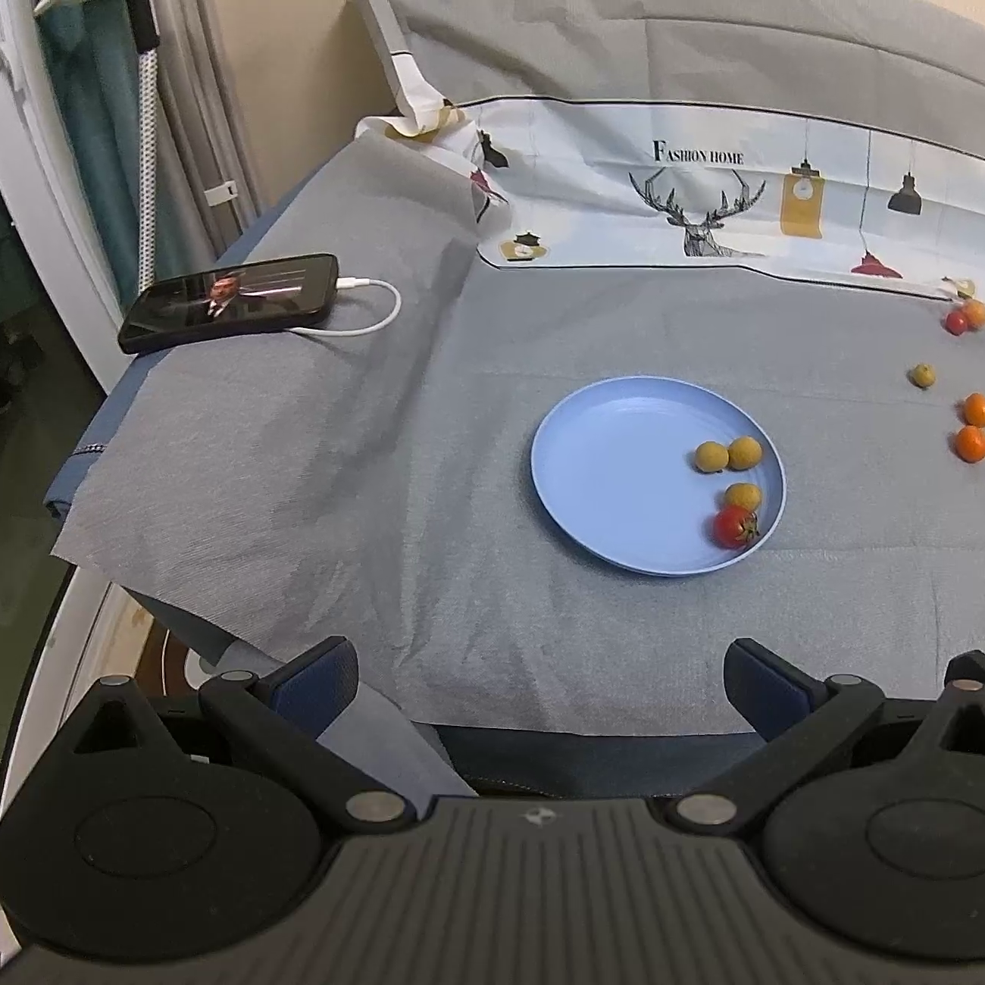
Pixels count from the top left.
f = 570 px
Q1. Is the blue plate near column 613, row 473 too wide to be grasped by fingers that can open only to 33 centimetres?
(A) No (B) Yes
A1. A

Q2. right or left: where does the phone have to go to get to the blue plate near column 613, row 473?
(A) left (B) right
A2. B

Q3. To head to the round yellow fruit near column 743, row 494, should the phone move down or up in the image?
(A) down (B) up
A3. A

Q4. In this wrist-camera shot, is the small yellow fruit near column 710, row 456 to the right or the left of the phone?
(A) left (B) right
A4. B

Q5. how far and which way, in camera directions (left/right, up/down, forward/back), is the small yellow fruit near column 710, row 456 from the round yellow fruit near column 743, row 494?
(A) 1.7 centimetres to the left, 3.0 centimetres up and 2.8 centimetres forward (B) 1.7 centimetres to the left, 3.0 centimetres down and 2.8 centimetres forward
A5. A

